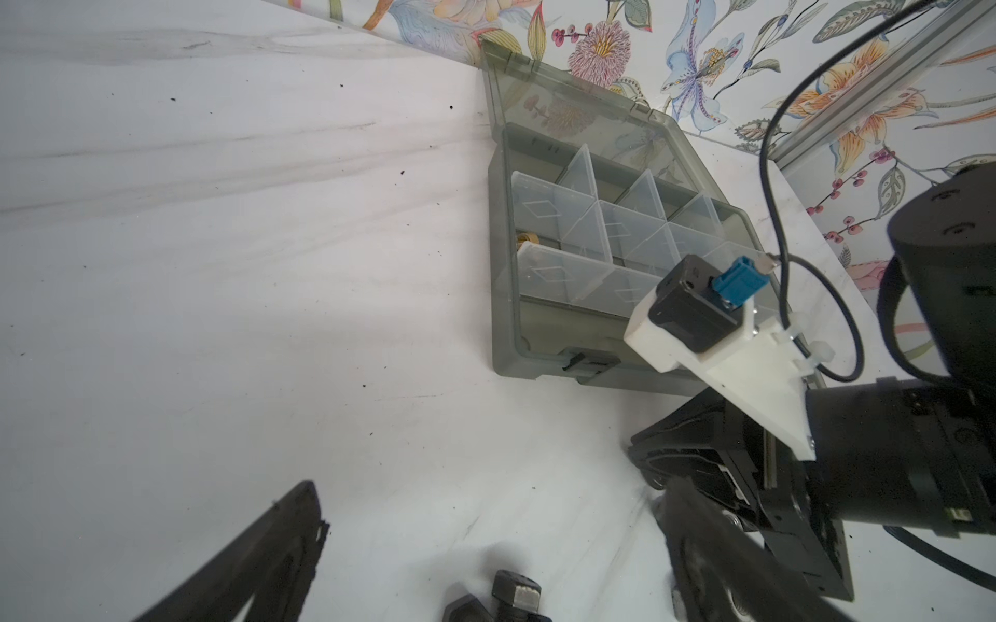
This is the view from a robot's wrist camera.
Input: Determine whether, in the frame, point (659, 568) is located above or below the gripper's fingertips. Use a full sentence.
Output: Point (659, 568) appears below the gripper's fingertips in the frame.
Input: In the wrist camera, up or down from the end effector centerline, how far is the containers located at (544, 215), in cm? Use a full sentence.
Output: In the eye-in-hand camera, the up/down gap between the gripper's aim and the containers located at (544, 215) is 2.2 cm up.
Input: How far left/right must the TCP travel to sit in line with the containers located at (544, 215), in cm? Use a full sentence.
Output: Laterally, the containers located at (544, 215) lies away from the gripper tips by 4.0 cm right.
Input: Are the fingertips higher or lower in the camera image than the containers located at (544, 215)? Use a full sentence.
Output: The fingertips are lower in the camera image.
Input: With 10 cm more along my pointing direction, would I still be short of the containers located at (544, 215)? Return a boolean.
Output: true
